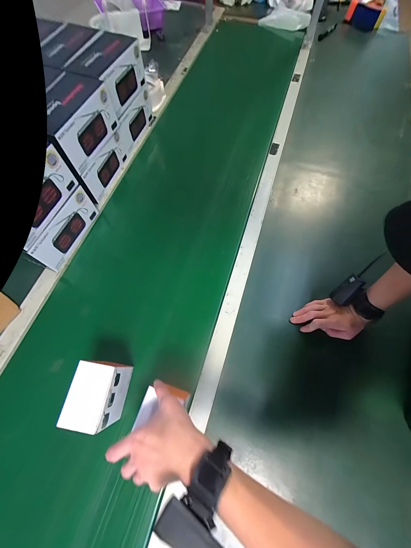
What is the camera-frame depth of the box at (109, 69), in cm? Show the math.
Opposite edges: (77, 54), (131, 103)
True span across the line of sight ≈ 19.5 cm
Span in the image = √((131 - 77)² + (103 - 54)²) = 73 px
Focal length ≈ 230 px
Distance = focal length × true span / span in the image = 230 × 19.5 / 73 = 61.4 cm
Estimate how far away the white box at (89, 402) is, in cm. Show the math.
Opposite edges: (104, 362), (84, 434)
True span across the line of sight ≈ 13.3 cm
Span in the image = √((104 - 84)² + (434 - 362)²) = 75 px
Distance = focal length × true span / span in the image = 230 × 13.3 / 75 = 40.8 cm
